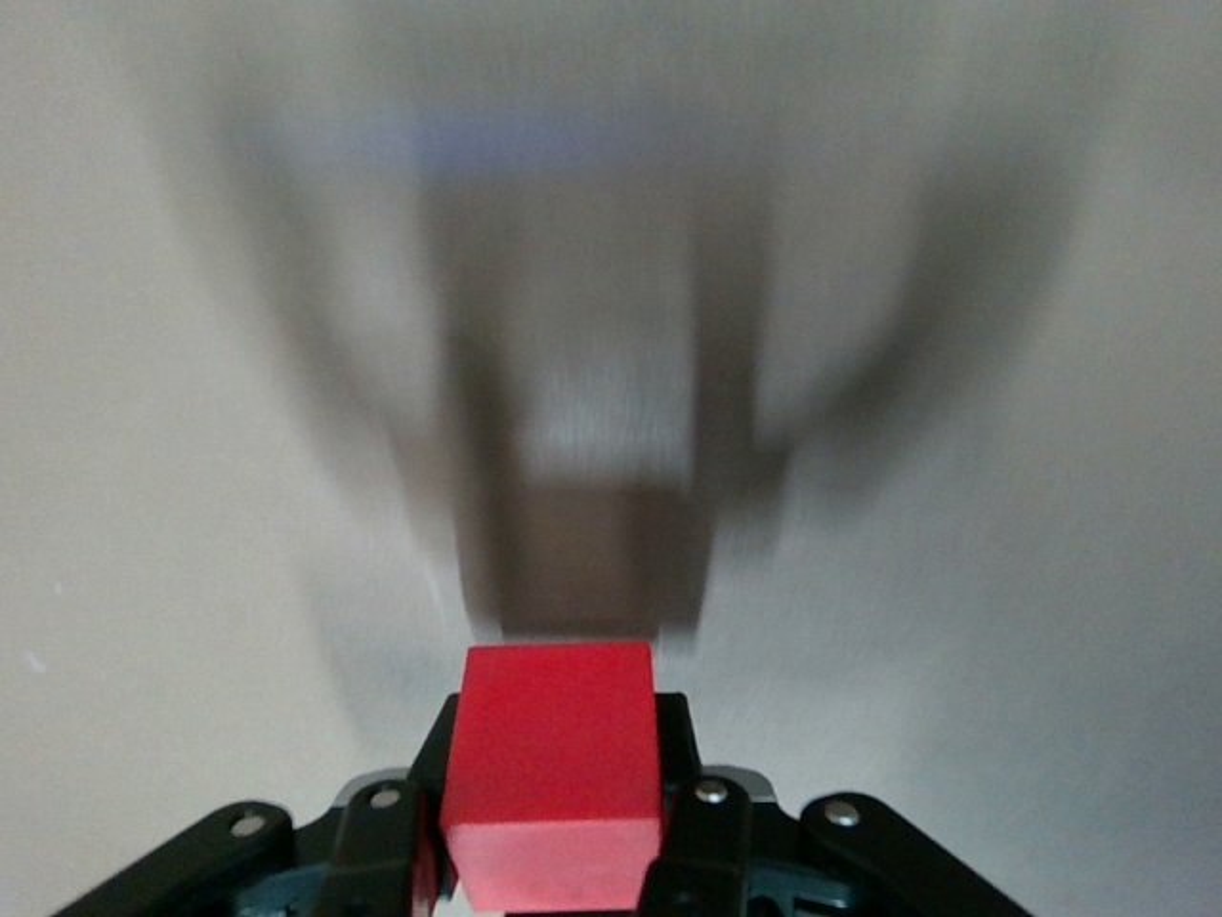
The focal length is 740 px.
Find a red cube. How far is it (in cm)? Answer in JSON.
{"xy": [554, 776], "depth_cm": 12.2}
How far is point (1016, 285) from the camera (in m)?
0.12
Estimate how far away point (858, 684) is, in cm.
17.2
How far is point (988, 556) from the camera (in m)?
0.15
